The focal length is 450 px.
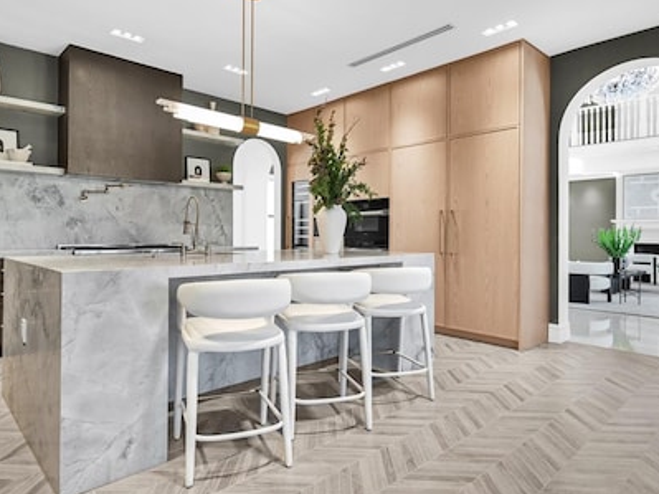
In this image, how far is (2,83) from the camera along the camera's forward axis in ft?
13.0

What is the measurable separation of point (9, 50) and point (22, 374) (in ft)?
10.9

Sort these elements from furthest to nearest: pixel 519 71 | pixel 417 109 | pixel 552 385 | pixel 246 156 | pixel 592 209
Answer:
1. pixel 592 209
2. pixel 246 156
3. pixel 417 109
4. pixel 519 71
5. pixel 552 385

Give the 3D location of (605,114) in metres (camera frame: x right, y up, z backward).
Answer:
(6.04, 2.94, -10.34)

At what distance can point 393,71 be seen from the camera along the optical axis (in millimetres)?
4966

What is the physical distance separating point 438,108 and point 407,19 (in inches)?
50.9

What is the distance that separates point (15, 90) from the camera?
4.03 m

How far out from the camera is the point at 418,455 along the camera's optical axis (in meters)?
2.23

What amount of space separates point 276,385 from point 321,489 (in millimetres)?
995

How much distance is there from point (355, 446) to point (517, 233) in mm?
2712

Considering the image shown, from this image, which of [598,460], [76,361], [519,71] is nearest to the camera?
[76,361]

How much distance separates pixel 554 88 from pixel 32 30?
4.89 metres

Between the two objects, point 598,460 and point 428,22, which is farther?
point 428,22

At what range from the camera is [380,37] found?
13.3 feet

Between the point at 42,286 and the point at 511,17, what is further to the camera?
the point at 511,17

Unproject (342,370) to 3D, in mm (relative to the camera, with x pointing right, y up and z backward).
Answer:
(72, -763, -2856)

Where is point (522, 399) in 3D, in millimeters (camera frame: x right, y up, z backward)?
(1225, -966, -3030)

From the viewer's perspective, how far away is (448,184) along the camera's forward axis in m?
4.76

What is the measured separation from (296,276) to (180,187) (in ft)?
11.1

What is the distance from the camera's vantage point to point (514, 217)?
424cm

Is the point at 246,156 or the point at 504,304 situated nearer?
the point at 504,304

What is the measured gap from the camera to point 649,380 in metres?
3.47

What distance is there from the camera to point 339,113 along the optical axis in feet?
19.4
